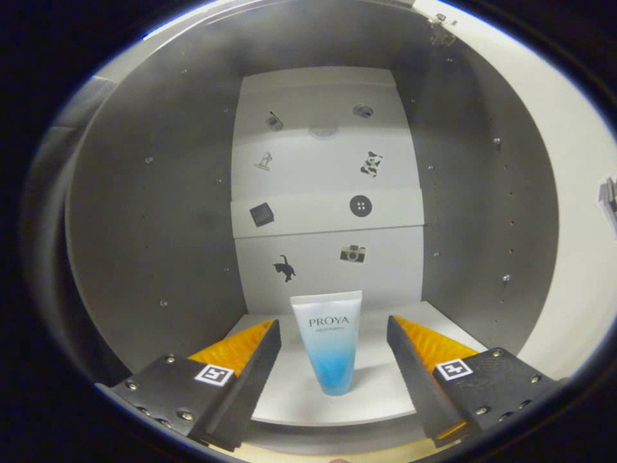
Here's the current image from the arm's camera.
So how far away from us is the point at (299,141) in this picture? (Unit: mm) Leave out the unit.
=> 373
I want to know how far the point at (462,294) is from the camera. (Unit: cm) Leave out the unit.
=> 22.1
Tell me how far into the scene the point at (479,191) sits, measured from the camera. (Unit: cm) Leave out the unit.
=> 18.1
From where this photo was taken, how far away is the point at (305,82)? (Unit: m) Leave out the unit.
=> 0.368
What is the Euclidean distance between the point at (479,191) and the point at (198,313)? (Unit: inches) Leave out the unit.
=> 14.9
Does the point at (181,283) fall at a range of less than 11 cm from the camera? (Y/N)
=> N
